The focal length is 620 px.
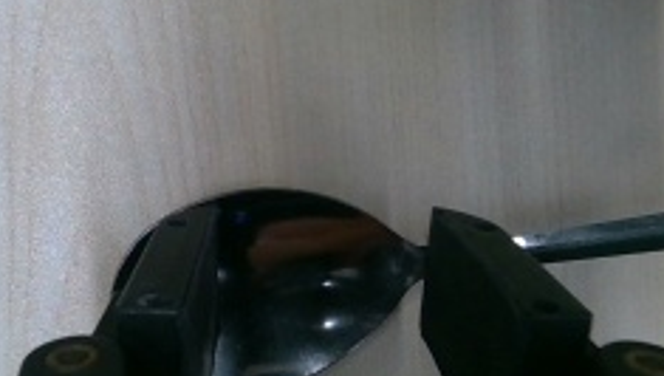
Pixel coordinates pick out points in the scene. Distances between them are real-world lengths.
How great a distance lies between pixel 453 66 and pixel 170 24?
0.05 meters

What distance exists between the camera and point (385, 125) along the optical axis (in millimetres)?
117

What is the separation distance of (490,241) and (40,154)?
76 millimetres

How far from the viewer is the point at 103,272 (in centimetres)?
10.6

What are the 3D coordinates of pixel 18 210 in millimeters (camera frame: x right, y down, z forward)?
(-55, 4, 103)

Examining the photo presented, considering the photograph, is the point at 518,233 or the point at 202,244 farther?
the point at 518,233

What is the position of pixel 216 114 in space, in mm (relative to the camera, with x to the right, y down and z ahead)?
(-21, -13, 110)

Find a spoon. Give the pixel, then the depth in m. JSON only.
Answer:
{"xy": [300, 295], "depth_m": 0.092}

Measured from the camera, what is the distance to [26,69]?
103 mm

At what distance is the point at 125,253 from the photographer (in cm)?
10.7

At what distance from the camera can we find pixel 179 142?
0.357 ft

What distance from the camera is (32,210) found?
103 millimetres

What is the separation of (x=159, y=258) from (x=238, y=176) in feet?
0.12

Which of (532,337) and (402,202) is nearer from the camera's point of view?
(532,337)

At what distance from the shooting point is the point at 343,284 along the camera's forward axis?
9.4 centimetres

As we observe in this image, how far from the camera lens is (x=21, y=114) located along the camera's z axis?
0.10 metres

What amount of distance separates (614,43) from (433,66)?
37mm

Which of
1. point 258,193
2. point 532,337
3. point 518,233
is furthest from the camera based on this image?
point 518,233
